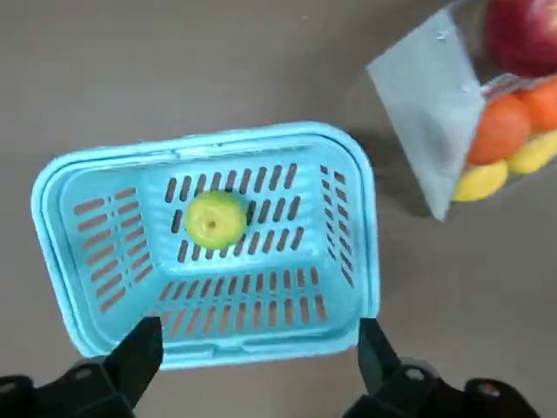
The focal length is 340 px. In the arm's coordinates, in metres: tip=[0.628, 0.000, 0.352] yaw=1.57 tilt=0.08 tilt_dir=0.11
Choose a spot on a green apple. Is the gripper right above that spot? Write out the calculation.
Green apple: pixel (214, 219)
Where the gripper would land: (275, 199)
Gap right in the image: about -0.078 m
Gap up in the image: about -0.015 m
Image right, in the arm's axes = (cos(yaw), sin(yaw)) = (cos(1.57), sin(1.57)) = (0.001, 1.000)
Image up, in the arm's axes = (-sin(yaw), cos(yaw)) = (-1.000, 0.001)
Move = gap right * image right + gap up * image up = -0.078 * (0.001, 1.000) + (-0.015) * (-1.000, 0.001) = (0.015, -0.078) m
Target = tip + move = (0.628, 0.000) + (0.015, -0.078) = (0.643, -0.078) m
Distance to move = sqrt(0.015^2 + (-0.078)^2) = 0.079 m
Lined up (within 0.02 m)? 0.079 >= 0.02, so no
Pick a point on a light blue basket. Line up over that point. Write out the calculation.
Light blue basket: pixel (209, 144)
Where the gripper would land: (275, 199)
Gap right in the image: about -0.055 m
Gap up in the image: about 0.080 m
Image right, in the arm's axes = (cos(yaw), sin(yaw)) = (cos(1.57), sin(1.57)) = (0.001, 1.000)
Image up, in the arm's axes = (-sin(yaw), cos(yaw)) = (-1.000, 0.001)
Move = gap right * image right + gap up * image up = -0.055 * (0.001, 1.000) + 0.080 * (-1.000, 0.001) = (-0.080, -0.055) m
Target = tip + move = (0.628, 0.000) + (-0.080, -0.055) = (0.548, -0.055) m
Distance to move = sqrt((-0.080)^2 + (-0.055)^2) = 0.097 m
Lined up before moving (within 0.02 m)? 0.097 >= 0.02, so no
